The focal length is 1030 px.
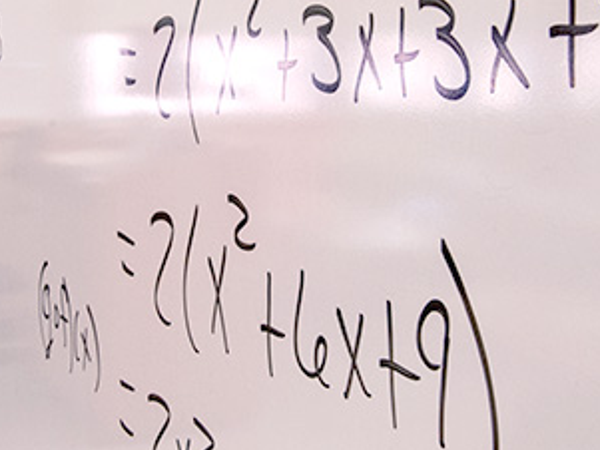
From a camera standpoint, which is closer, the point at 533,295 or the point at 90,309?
the point at 533,295

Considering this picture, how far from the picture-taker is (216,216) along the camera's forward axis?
373mm

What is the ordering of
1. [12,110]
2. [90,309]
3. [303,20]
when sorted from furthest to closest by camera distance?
1. [12,110]
2. [90,309]
3. [303,20]

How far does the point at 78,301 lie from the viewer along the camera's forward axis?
53 cm

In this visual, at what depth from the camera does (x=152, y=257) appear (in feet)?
1.42

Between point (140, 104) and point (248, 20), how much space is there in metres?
0.11

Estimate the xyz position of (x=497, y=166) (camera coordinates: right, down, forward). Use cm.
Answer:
(4, -1, 23)

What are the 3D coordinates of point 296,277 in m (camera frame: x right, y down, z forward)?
(0.00, 0.02, 0.32)

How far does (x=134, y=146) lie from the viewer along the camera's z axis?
0.45 meters

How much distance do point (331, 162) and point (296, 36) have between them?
0.14 ft

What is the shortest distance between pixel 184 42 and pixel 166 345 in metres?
0.13

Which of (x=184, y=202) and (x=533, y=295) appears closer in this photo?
(x=533, y=295)

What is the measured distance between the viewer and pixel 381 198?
28 cm

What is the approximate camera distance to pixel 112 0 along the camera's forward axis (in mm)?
465

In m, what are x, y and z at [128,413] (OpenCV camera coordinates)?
(-0.08, 0.09, 0.47)

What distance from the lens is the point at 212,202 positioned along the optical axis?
1.23 ft

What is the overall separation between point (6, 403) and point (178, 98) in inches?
13.4

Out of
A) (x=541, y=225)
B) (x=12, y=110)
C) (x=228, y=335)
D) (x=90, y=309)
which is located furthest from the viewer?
(x=12, y=110)

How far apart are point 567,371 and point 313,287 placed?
11 centimetres

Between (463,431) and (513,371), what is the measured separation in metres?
0.03

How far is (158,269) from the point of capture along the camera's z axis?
427 mm

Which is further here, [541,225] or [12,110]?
[12,110]

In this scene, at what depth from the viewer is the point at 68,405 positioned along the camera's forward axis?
1.79 feet
